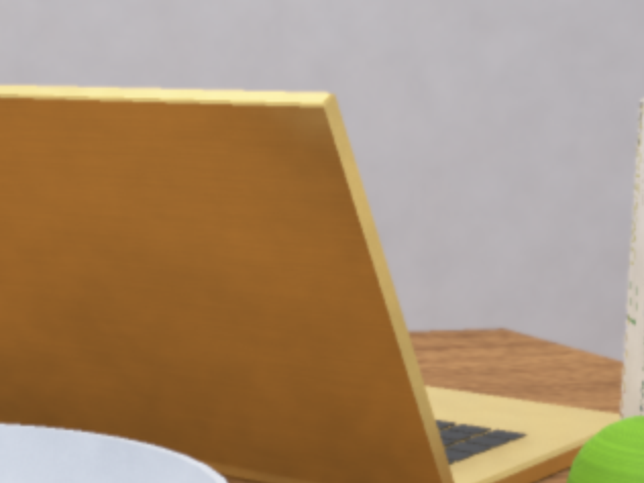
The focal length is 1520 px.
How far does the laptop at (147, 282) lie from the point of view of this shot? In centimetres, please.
61.7
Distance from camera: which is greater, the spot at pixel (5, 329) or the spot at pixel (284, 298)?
spot at pixel (5, 329)
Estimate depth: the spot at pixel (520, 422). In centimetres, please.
76.6
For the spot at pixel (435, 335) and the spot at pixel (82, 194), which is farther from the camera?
spot at pixel (435, 335)
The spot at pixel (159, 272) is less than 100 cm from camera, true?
Yes.
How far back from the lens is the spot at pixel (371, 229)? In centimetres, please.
54.3
